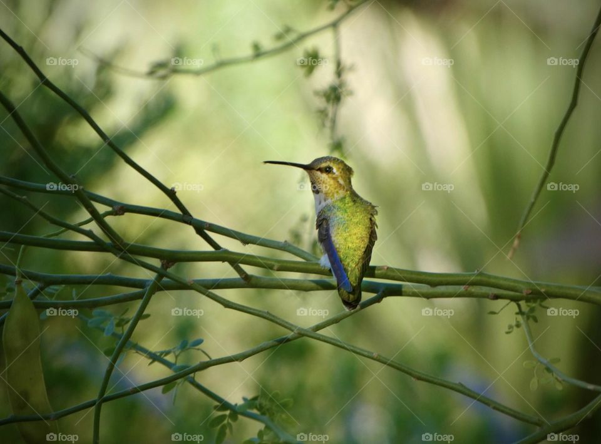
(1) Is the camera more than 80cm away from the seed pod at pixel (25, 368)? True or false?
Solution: False.
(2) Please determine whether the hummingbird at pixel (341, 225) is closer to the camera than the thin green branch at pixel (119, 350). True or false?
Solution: False.
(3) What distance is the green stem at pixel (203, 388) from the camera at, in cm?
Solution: 51.3cm.
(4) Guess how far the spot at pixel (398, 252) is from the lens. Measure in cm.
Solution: 72.6cm.
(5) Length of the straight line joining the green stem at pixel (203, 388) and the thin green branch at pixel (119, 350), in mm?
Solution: 71mm.
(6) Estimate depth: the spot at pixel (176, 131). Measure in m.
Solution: 0.704m.
